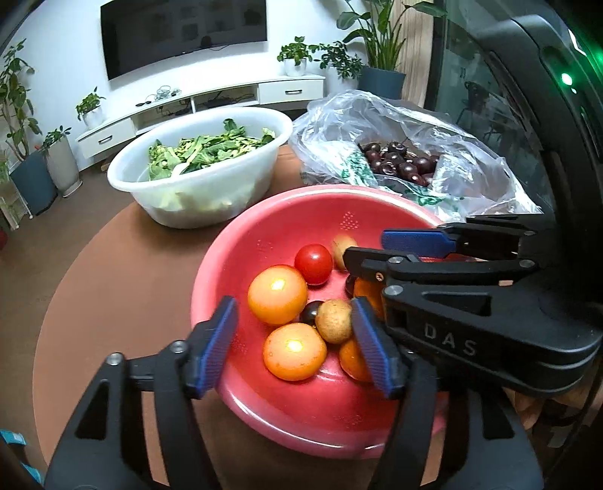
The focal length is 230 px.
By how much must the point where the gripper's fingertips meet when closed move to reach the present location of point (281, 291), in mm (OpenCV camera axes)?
(-7, -7, 2)

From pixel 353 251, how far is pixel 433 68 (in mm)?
2907

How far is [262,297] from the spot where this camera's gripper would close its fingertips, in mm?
18

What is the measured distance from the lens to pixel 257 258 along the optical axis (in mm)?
170

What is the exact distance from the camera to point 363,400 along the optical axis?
0.386 ft

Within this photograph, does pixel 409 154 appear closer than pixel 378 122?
No

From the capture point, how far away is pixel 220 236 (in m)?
0.154

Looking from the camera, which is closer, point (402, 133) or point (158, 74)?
point (402, 133)

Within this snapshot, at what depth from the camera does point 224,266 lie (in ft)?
0.465

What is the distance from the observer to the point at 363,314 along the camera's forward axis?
0.319 feet

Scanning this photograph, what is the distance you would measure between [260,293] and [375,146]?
294 millimetres

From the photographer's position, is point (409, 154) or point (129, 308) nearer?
point (129, 308)

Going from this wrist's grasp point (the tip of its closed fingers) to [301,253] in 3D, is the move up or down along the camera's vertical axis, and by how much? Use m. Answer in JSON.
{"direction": "up", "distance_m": 0.027}

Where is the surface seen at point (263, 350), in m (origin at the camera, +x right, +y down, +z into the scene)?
(-0.019, 0.065, 0.131)

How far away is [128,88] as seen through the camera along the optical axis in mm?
1226

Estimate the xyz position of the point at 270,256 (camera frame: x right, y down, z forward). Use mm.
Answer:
(-18, 10, 179)

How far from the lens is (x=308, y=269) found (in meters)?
0.175

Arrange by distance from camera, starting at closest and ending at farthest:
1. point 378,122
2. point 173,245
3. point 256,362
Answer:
point 256,362 → point 173,245 → point 378,122

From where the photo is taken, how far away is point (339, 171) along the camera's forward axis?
21.0 centimetres

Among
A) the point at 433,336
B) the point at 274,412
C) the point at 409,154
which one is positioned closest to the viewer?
the point at 433,336

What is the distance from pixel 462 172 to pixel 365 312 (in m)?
0.235

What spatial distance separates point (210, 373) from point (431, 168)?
0.332 m

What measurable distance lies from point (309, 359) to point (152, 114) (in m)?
2.085

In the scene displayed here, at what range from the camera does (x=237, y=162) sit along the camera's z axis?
0.176 m

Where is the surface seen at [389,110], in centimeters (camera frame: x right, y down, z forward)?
(12.0, -16.5, 23.9)

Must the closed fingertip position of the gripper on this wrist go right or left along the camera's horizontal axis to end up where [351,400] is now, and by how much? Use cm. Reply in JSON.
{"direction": "right", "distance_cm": 3.7}

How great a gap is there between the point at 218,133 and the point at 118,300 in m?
0.275
